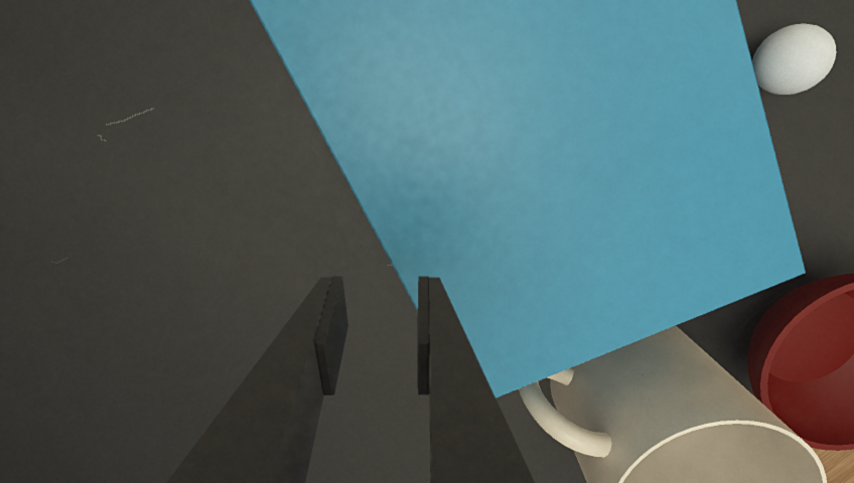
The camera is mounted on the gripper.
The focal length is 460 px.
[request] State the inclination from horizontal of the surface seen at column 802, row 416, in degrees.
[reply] 62
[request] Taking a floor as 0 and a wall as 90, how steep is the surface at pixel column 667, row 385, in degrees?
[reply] 90
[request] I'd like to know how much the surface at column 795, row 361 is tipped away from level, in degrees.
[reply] 0
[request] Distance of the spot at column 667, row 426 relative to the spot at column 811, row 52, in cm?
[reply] 16.9
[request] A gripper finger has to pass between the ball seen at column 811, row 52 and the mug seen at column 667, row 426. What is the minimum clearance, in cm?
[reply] 12.6
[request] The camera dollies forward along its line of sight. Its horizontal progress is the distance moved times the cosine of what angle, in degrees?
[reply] 73
